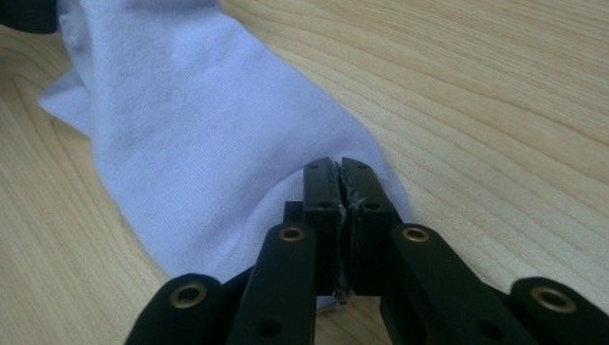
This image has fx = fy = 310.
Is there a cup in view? No
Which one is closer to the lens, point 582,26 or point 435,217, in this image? point 435,217
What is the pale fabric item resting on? A wood-grain surface
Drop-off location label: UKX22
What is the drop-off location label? UKX22
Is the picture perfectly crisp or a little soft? A little soft
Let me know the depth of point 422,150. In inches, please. 4.7 in
